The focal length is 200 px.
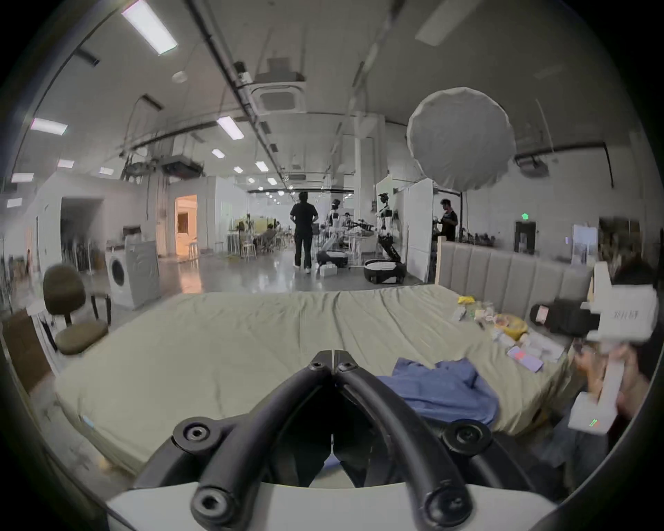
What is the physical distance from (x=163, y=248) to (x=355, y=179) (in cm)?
762.7

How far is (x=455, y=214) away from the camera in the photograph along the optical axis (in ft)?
12.76

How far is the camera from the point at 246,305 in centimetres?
101.1

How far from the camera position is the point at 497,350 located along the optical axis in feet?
1.81

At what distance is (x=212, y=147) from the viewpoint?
19.870 feet

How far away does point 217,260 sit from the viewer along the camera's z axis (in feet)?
17.83

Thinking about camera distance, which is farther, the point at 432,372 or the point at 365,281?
the point at 365,281

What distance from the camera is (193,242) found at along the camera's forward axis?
19.137ft

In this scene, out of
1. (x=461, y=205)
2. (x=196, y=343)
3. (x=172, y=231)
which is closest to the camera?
(x=196, y=343)

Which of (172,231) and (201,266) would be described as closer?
(201,266)

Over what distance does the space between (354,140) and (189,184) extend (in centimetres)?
652.5

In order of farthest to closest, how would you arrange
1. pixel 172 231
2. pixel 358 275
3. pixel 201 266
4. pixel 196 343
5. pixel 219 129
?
1. pixel 172 231
2. pixel 219 129
3. pixel 201 266
4. pixel 358 275
5. pixel 196 343

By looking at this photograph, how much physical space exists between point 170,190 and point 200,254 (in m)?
3.04

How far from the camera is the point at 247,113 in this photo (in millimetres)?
3354

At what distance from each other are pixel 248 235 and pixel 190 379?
6329 mm

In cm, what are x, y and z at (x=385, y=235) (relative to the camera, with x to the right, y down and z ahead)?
(86.1, -49.7, 308.5)

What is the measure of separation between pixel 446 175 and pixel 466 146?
295 mm

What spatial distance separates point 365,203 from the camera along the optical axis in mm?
6223

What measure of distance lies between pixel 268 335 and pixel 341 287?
2.41 metres

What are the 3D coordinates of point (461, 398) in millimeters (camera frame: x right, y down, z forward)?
(333, 342, 361)

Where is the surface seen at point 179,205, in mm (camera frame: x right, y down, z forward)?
(-5992, -2389, 5982)

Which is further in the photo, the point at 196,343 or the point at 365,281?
the point at 365,281

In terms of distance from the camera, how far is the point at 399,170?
687.7 centimetres
